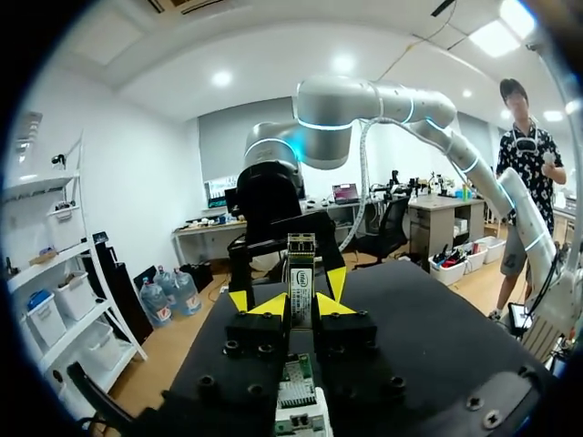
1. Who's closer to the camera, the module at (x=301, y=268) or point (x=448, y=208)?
The module at (x=301, y=268) is closer.
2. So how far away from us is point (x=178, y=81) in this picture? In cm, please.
141.0 cm from the camera.
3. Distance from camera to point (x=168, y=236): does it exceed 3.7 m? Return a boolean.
false
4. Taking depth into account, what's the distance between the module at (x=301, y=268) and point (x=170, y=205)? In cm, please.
roughly 298.3 cm
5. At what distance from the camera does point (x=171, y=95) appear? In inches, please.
64.0 in or so.
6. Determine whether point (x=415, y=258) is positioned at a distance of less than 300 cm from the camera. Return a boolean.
true
